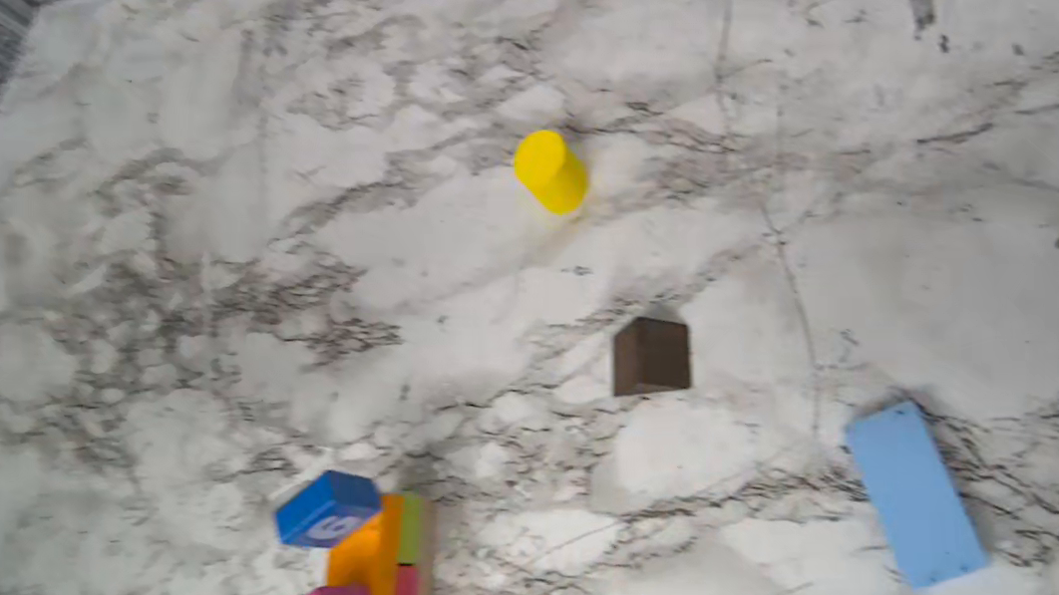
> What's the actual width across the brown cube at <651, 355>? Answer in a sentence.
To grasp the brown cube at <651, 355>, the gripper must open about 34 mm.
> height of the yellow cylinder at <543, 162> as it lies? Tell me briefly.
The yellow cylinder at <543, 162> rises 30 mm from the table.
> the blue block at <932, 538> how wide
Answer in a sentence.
To fit around the blue block at <932, 538>, the fingers should spread 28 mm.
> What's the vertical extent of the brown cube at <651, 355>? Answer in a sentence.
In this pose, the height of the brown cube at <651, 355> is 19 mm.
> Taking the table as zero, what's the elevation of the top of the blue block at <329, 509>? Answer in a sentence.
The top of the blue block at <329, 509> is 75 mm above the table.
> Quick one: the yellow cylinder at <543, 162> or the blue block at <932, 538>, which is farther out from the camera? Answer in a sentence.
Looking at the blue block at <932, 538> and the yellow cylinder at <543, 162>, the one further back is the yellow cylinder.
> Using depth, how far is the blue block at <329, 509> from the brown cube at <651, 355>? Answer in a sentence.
The brown cube at <651, 355> lies at a distance from the blue block at <329, 509> of about 146 mm.
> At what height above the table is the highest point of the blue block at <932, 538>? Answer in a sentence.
The top of the blue block at <932, 538> is 15 mm above the table.
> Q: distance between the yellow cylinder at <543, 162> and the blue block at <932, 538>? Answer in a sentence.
The distance from the yellow cylinder at <543, 162> to the blue block at <932, 538> is 232 mm.
